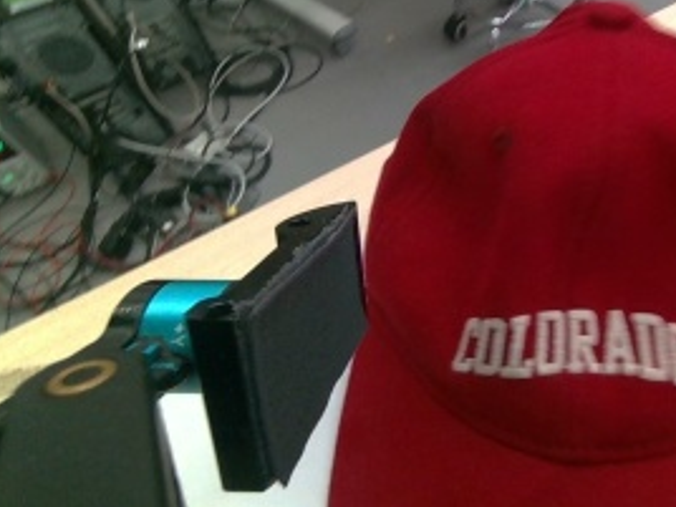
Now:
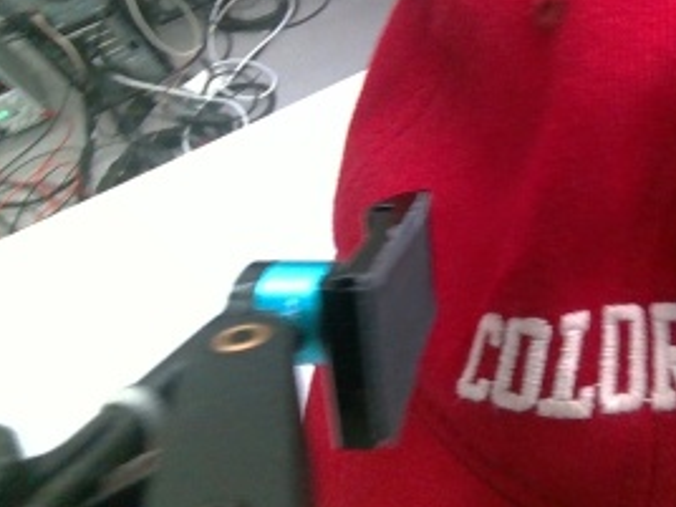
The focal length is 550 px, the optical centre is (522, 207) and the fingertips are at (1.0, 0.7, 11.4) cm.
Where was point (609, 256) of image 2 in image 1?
[539, 282]
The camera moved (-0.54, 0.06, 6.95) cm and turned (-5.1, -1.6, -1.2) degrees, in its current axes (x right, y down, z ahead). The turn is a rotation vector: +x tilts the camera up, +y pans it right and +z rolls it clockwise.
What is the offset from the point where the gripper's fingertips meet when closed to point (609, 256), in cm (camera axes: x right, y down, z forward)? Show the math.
In image 1: (539, 282)
Lens distortion: small
Corrected for the turn = (539, 282) rotated by (5.1, 1.6, 1.2) degrees = (553, 233)
Parallax in x = 553 - 609 = -56 px
Pixels from centre = 553 - 522 = 31 px
Depth = (focal length * move right - pixels from centre * move ahead) / parallax = (550 * (-0.54) - 31 * 6.95) / (-56) = (-297 - 215.45) / (-56) = -512.45 / (-56) = 9.2 cm
Right of the camera = (x - centre x) * depth / focal length = (609 - 522) * 9.2 / 550 = 1.5 cm
Down from the camera = (y - centre y) * depth / focal length = (256 - 207) * 9.2 / 550 = 0.8 cm
Offset = (right, down, depth) - fingertips = (1.5, 0.8, 9.2) - (1.0, 0.7, 11.4) = (0.5, 0.1, -2.2) cm
Would closing now pinch that exact spot? yes
